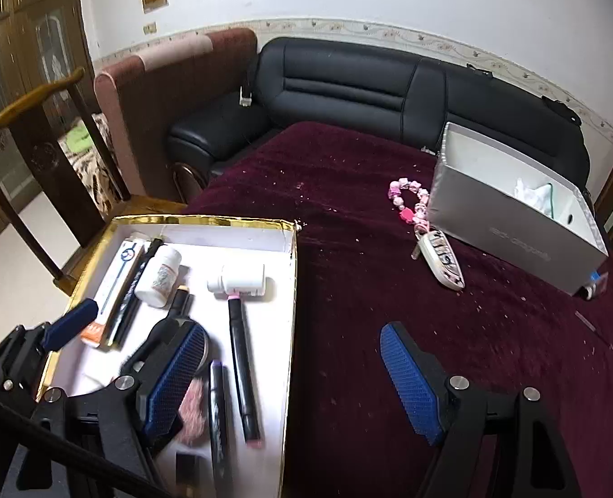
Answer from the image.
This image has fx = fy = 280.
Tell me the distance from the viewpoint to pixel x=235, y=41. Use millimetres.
1168 millimetres

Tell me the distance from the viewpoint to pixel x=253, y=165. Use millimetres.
433 millimetres

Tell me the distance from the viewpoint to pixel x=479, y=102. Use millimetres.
944 millimetres

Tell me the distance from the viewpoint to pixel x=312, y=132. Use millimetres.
520 millimetres

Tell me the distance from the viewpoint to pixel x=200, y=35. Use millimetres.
1002 millimetres

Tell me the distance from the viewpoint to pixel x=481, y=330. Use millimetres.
255 millimetres

